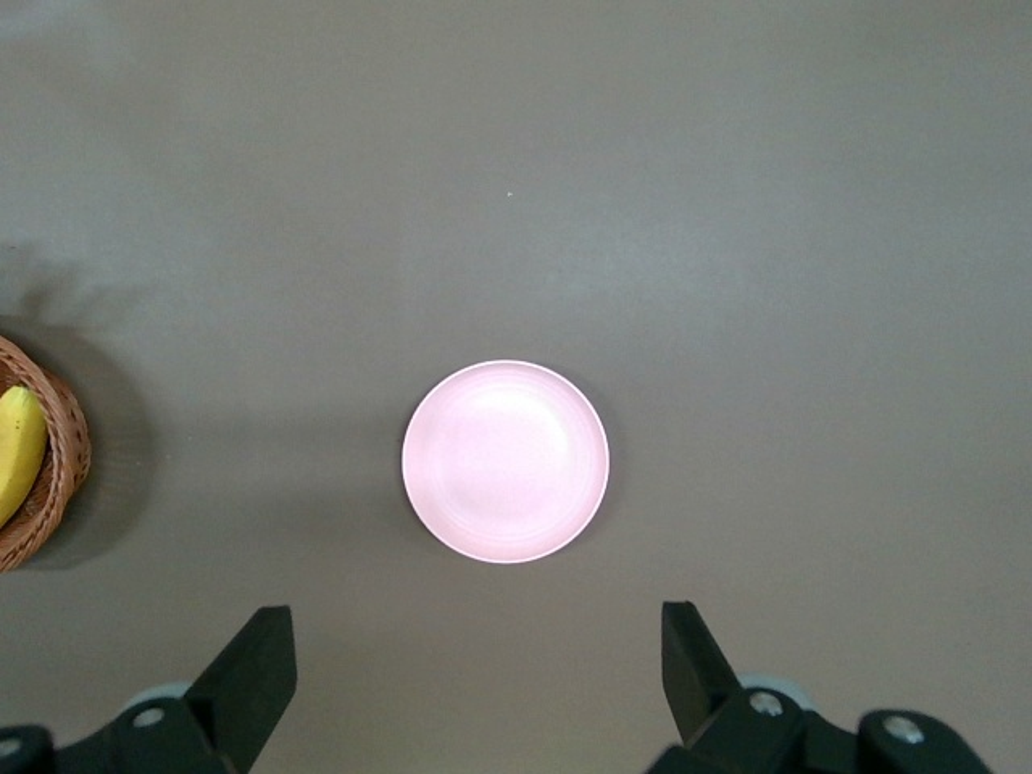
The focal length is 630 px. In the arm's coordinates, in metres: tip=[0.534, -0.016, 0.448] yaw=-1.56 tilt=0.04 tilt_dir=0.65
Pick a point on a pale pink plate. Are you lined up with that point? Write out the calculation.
Pale pink plate: pixel (507, 450)
Going straight down, the gripper lands at: (515, 412)
Error right in the image ≈ -0.008 m
Error up in the image ≈ -0.038 m
Image right, in the arm's axes = (cos(yaw), sin(yaw)) = (cos(-1.56), sin(-1.56)) = (0.011, -1.000)
Image up, in the arm's axes = (-sin(yaw), cos(yaw)) = (1.000, 0.011)
Move = error right * image right + error up * image up = -0.008 * (0.011, -1.000) + (-0.038) * (1.000, 0.011) = (-0.038, 0.008) m
Target = tip + move = (0.534, -0.016) + (-0.038, 0.008) = (0.496, -0.008) m
Distance to move = sqrt((-0.038)^2 + 0.008^2) = 0.039 m
Lined up (within 0.02 m)? 0.039 >= 0.02, so no
